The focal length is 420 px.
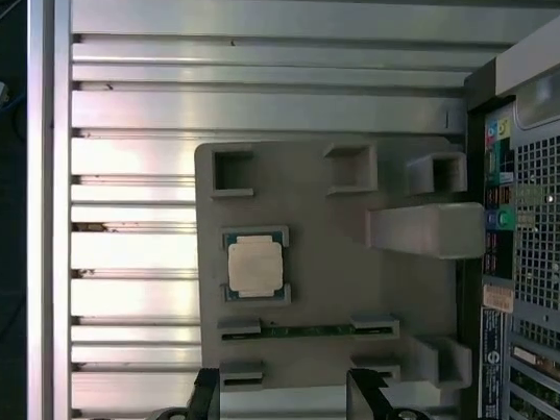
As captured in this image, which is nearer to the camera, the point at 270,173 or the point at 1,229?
the point at 270,173

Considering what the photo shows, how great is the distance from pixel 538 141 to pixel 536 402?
0.183 m

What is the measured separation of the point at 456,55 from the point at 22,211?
3.770 ft

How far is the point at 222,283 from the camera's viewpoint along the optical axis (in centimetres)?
33.5

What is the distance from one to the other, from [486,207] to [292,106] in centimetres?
18.0

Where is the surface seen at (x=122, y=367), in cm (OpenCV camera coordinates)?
(-13.4, 13.4, 33.9)

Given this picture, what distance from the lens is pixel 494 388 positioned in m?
0.343

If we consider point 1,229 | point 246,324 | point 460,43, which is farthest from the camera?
point 1,229

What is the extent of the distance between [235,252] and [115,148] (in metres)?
0.135

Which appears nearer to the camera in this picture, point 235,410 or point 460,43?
point 235,410

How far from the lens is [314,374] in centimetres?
34.4

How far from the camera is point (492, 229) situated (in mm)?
335

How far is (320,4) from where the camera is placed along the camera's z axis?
1.182ft

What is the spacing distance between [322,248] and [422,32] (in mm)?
205

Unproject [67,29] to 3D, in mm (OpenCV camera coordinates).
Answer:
(-178, -151, 340)

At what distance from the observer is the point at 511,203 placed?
31.3 cm

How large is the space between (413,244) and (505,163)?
13.0 centimetres

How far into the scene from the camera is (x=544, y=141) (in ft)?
0.924

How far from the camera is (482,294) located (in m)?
0.345

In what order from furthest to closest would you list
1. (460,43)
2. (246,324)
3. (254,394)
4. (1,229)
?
(1,229) → (460,43) → (254,394) → (246,324)

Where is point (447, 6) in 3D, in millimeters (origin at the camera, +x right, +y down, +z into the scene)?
(145, -176, 369)

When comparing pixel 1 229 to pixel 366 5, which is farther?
pixel 1 229

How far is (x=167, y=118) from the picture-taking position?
13.65 inches
